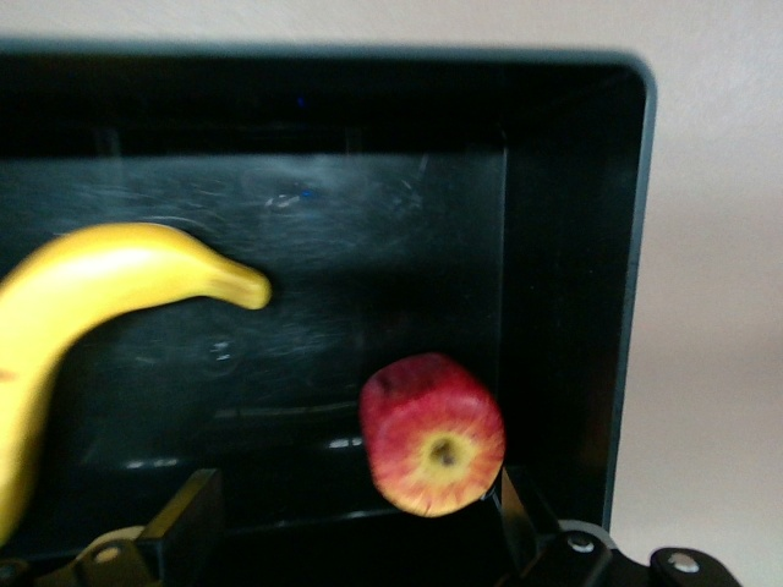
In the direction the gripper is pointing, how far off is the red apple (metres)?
Around 0.038 m
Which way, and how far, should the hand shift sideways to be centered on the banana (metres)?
0.110 m left
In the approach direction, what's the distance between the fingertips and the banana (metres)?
Around 0.034 m
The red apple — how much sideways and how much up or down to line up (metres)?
0.027 m right and 0.001 m up
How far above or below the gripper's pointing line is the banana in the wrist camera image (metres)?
0.070 m up
